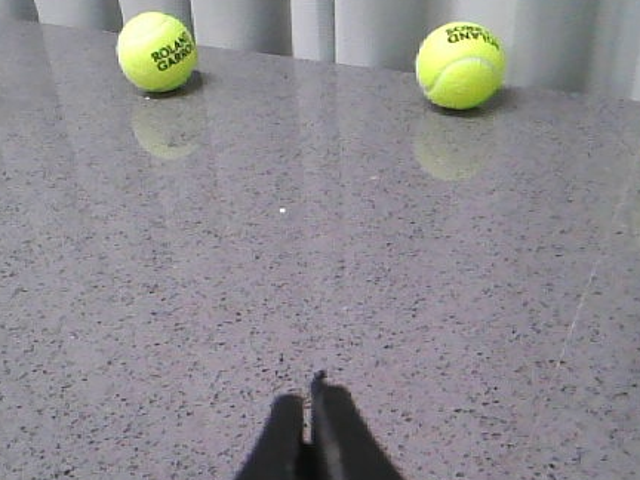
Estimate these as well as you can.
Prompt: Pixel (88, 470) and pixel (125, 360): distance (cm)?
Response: 6.6 cm

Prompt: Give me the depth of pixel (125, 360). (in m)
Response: The depth is 0.358 m.

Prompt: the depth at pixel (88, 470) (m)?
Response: About 0.303 m from the camera.

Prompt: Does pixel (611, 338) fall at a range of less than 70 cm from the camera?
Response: yes

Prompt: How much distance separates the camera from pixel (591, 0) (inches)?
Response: Depth: 24.0 in.

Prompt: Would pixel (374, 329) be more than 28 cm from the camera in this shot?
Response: yes

